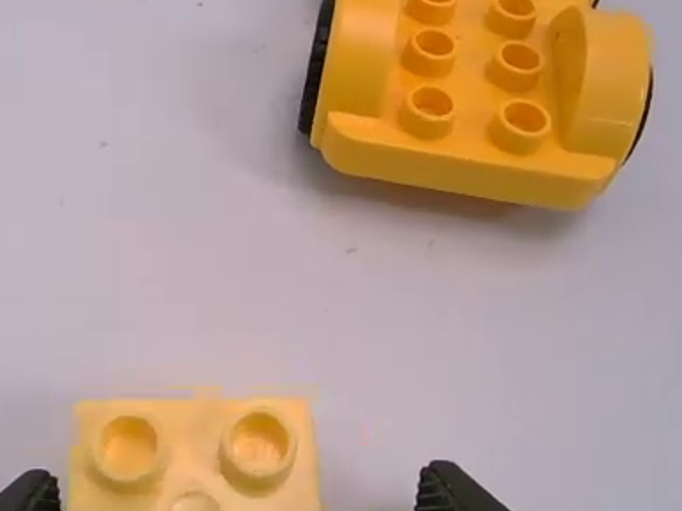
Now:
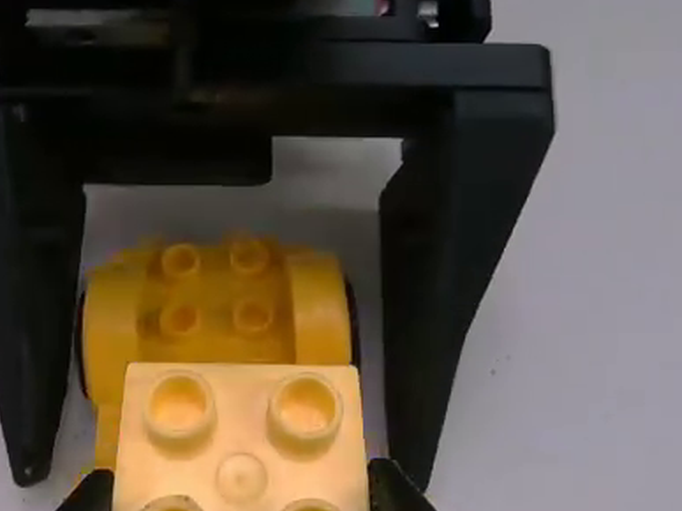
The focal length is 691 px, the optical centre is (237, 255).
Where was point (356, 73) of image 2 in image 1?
out of view
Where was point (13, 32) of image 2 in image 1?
moved
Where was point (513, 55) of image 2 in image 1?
moved
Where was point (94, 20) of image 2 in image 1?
out of view
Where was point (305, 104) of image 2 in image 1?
moved
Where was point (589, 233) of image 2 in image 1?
out of view
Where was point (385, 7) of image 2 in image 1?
out of view
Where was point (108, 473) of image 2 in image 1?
on the gripper
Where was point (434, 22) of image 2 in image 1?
out of view
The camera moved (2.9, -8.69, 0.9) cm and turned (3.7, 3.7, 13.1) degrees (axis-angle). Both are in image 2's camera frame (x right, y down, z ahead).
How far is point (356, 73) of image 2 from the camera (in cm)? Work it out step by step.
In image 1: out of view, so can't triangulate
Estimated depth ≈ 12.5 cm
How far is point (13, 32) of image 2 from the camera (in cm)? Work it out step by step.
In image 1: it moved, so can't triangulate
Estimated depth ≈ 13.1 cm
